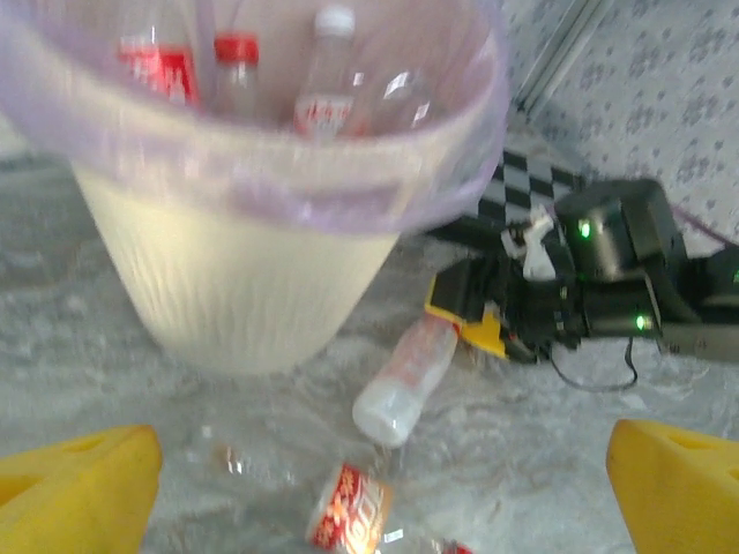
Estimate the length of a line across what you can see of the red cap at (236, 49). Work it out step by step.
True span ≈ 2.9 cm
Edges: (215, 49), (258, 49)
Span in the image = 258 - 215 = 43 px
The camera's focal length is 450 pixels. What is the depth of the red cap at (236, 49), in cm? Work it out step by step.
Distance = focal length * true span / span in the image = 450 * 2.9 / 43 = 30.3 cm
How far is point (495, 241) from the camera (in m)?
0.582
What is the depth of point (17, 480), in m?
0.071
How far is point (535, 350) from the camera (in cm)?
42.1
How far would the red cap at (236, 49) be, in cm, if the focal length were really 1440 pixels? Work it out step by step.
Distance = focal length * true span / span in the image = 1440 * 2.9 / 43 = 97.1 cm
